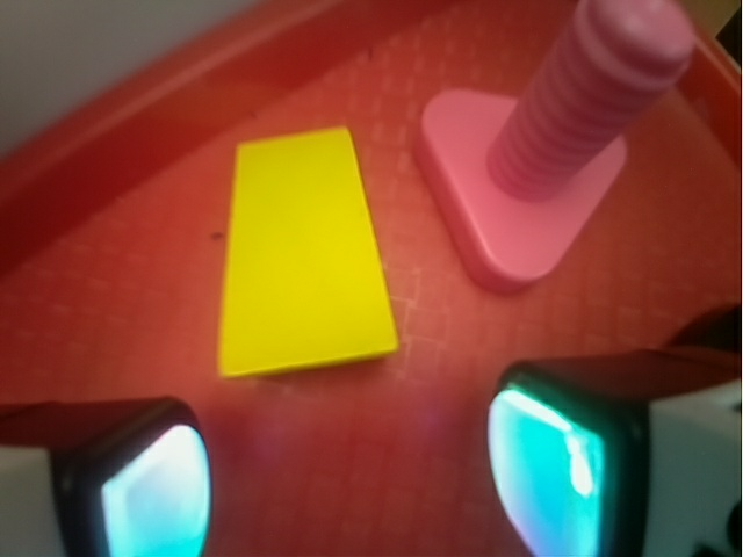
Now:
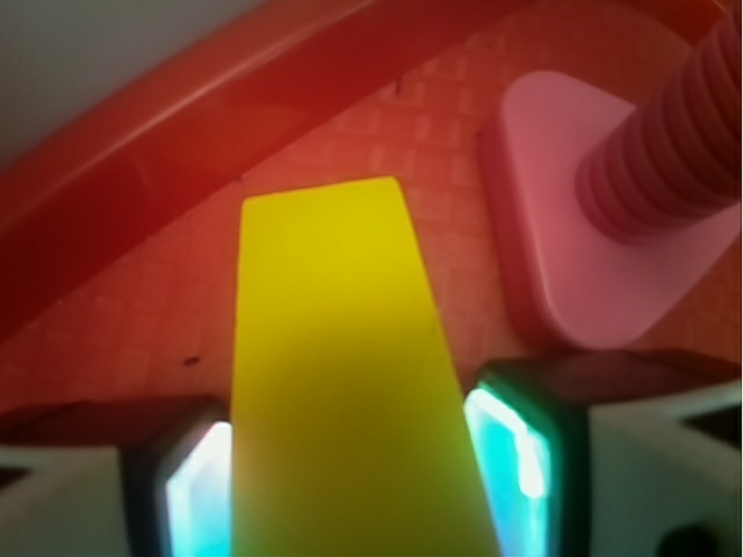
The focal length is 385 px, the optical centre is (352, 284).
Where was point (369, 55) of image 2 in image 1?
[348, 31]
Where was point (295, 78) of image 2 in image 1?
[295, 45]
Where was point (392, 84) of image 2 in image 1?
[366, 54]
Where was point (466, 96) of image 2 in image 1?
[419, 63]
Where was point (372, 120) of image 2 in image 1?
[350, 78]
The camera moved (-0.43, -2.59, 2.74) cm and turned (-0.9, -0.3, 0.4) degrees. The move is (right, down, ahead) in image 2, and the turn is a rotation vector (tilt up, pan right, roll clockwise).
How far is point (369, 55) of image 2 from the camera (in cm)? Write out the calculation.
Match in image 1: (348, 31)
Lens distortion: too large to triangulate
Depth ~ 7.3 cm
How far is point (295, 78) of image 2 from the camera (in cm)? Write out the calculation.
Match in image 1: (295, 45)
Lens distortion: too large to triangulate
Depth ~ 6.8 cm
